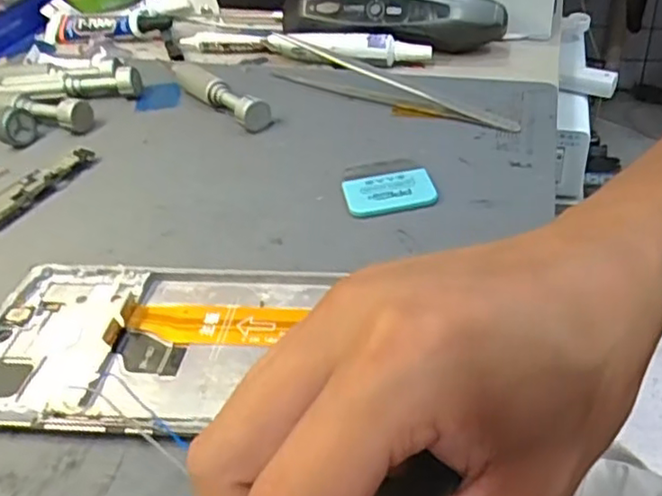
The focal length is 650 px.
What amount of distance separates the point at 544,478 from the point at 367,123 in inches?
9.70

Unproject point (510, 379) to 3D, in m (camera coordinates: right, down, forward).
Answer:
(0.036, 0.026, 0.127)

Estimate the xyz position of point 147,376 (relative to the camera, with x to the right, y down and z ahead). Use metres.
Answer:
(-0.061, 0.043, 0.227)

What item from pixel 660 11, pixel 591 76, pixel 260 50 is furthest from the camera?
pixel 660 11

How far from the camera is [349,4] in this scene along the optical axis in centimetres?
41.3

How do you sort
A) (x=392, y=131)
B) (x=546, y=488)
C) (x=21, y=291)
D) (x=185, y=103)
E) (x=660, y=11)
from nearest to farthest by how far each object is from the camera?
(x=546, y=488) < (x=21, y=291) < (x=392, y=131) < (x=185, y=103) < (x=660, y=11)

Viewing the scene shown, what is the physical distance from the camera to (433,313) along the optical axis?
0.131 meters

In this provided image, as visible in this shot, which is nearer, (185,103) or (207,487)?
(207,487)

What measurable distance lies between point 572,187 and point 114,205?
0.670m

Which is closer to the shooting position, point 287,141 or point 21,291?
point 21,291

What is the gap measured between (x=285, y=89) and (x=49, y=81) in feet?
0.442

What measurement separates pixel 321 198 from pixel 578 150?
615 millimetres

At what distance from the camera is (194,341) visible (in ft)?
0.779

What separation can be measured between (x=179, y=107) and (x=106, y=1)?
20.2cm

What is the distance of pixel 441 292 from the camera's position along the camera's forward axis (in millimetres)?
137

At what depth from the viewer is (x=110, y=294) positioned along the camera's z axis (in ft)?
0.857

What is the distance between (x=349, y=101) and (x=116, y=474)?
23.9 cm

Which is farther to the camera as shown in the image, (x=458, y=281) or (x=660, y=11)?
(x=660, y=11)

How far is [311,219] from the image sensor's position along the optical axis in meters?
0.290

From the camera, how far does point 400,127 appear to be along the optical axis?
34.2 centimetres

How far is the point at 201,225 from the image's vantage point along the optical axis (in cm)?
29.3

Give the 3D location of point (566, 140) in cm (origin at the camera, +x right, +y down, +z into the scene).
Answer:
(30.3, -13.9, 80.4)

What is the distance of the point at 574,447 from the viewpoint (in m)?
0.137
